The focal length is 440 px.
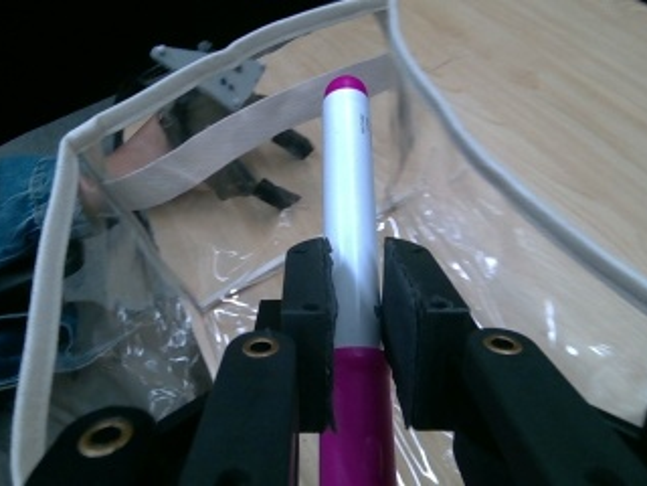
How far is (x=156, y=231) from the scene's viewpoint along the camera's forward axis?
1.385ft

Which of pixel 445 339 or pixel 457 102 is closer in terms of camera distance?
pixel 445 339

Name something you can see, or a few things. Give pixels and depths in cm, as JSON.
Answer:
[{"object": "marker", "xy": [348, 173], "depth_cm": 14.5}]

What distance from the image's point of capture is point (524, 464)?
52 mm

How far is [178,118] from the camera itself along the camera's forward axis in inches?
13.59

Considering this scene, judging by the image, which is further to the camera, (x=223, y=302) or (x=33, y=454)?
(x=223, y=302)

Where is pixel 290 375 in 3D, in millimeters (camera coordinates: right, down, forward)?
(-5, 20, 65)

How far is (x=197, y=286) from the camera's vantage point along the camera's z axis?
385 millimetres

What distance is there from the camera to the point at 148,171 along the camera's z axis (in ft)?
0.743

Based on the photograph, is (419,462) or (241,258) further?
(241,258)

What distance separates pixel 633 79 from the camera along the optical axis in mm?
444

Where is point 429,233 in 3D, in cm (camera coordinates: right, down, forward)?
(9.2, -0.8, 38.2)

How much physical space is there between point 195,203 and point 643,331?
391 mm

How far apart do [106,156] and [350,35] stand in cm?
42.1

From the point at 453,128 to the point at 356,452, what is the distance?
0.421 ft

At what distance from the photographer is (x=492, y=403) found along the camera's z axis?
0.203 feet

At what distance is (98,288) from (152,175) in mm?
238

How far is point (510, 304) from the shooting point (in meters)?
0.340
